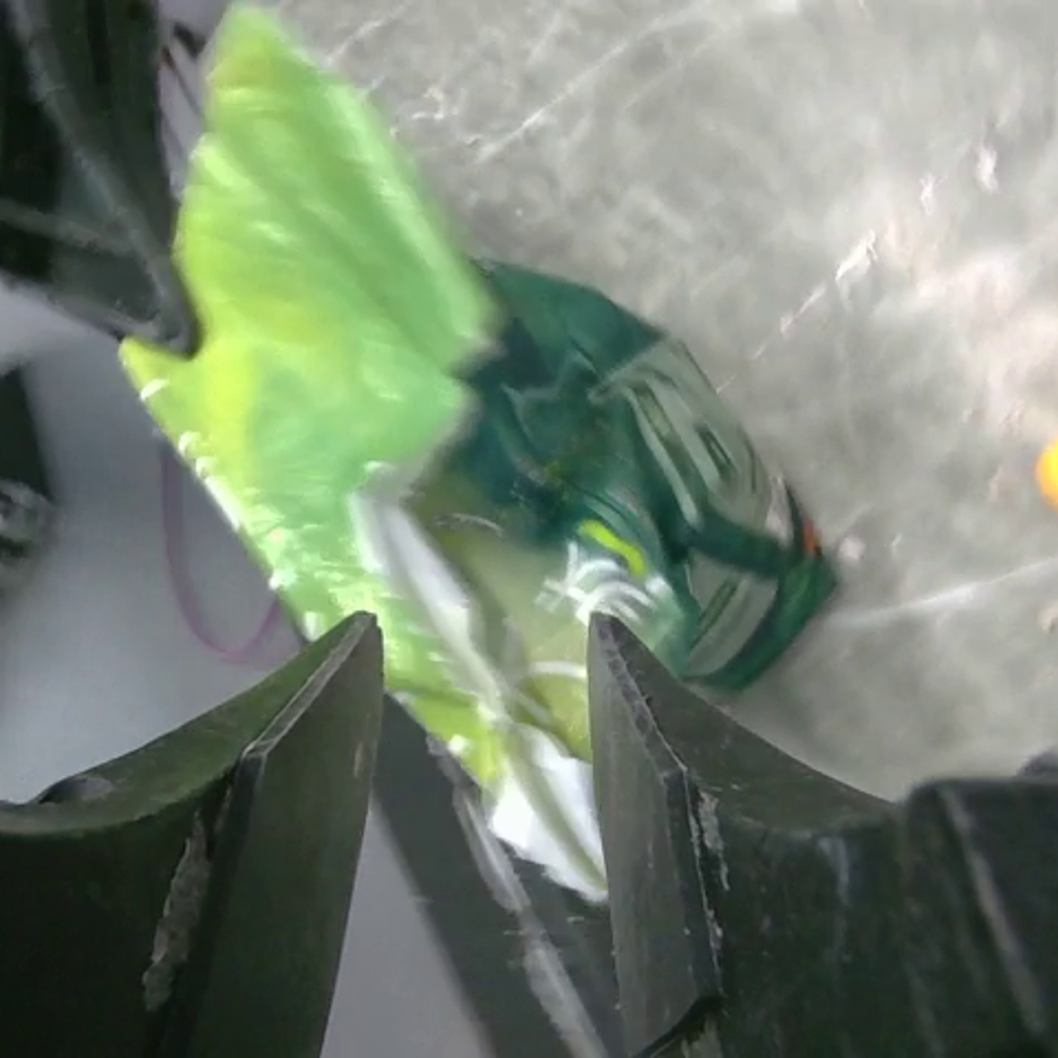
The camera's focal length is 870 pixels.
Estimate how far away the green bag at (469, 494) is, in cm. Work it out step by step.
Real size ~ 22.4 cm
Edges: (180, 265), (710, 685)
Size in the image = sqrt((710 - 180)**2 + (685 - 265)**2) = 676 px
Distance from the camera = focal length * real size / size in the image = 870 * 22.4 / 676 = 28.8 cm
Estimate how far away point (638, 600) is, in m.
0.238
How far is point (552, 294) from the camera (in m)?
0.313
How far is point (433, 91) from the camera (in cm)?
48.4
